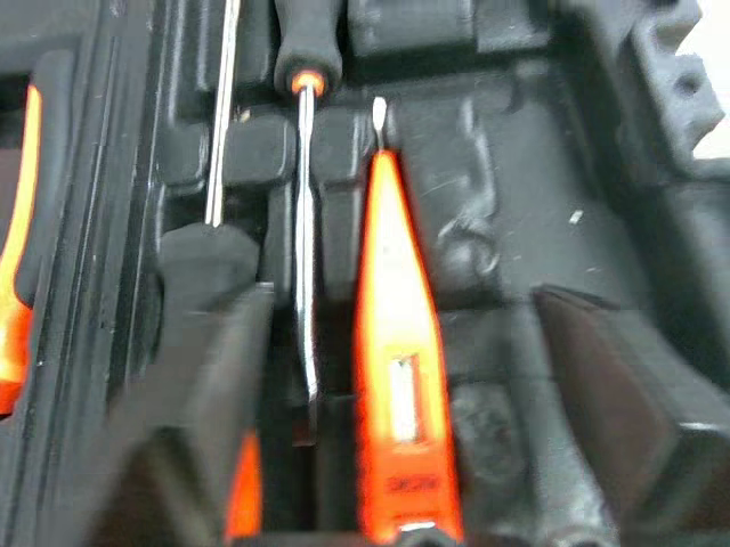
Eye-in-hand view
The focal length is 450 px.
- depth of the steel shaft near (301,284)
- From where the picture was taken, the steel shaft near (301,284) is about 10.2 cm away.
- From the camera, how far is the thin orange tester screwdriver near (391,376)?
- The camera depth at the thin orange tester screwdriver near (391,376) is 8.6 cm.
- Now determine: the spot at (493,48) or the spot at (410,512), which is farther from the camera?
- Of the two, the spot at (493,48) and the spot at (410,512), the farther is the spot at (493,48).
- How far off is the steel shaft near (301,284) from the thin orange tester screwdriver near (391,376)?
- The actual distance between the thin orange tester screwdriver near (391,376) and the steel shaft near (301,284) is close to 3.0 cm.
